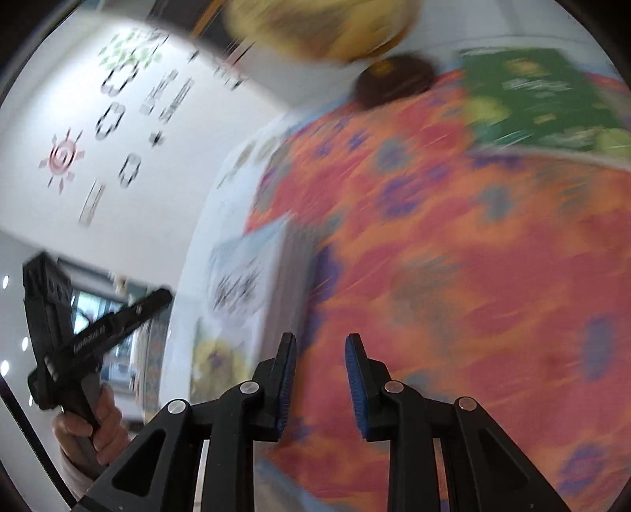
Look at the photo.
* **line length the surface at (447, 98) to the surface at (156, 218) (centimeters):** 143.5
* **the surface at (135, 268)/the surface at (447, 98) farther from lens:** surface at (135, 268)
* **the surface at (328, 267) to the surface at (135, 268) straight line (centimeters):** 136.2
